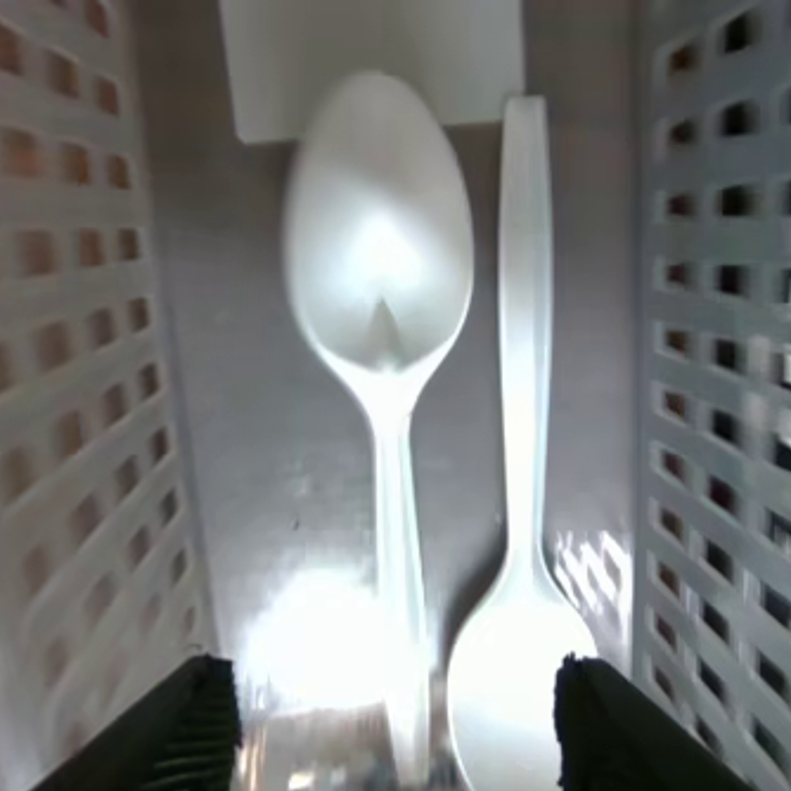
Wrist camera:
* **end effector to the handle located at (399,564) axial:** 3.2 inches.
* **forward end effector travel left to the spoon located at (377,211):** 3.6 inches.
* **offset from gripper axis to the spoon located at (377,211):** 0.1 inches left and 1.7 inches up.
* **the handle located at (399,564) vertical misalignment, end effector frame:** 1.5 inches down.
